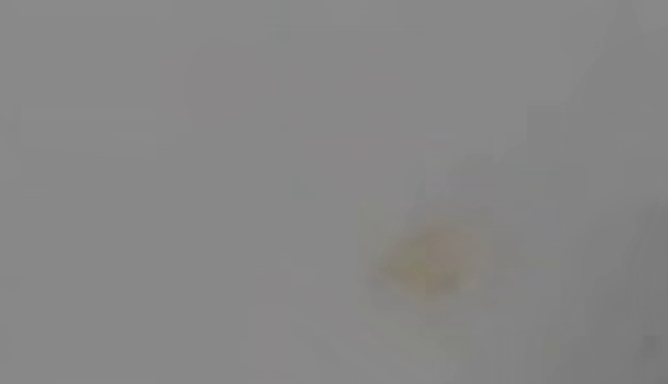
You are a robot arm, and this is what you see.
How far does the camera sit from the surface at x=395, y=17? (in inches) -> I'd say 27.0 in.
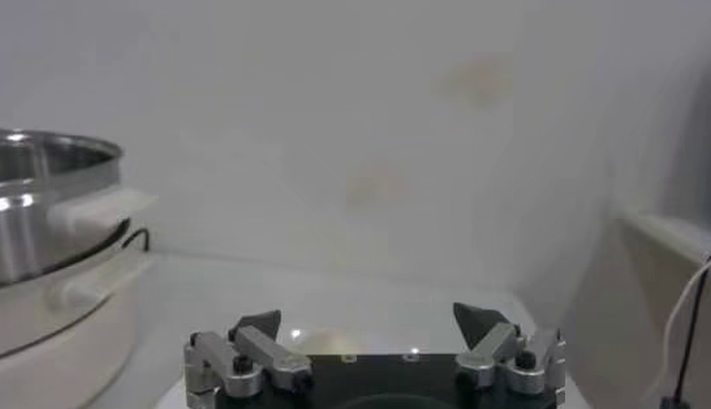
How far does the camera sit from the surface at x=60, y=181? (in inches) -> I'd say 13.2 in.
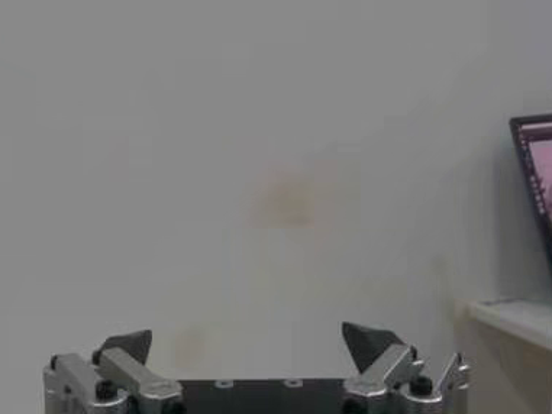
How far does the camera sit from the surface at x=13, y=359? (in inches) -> I'd say 23.7 in.
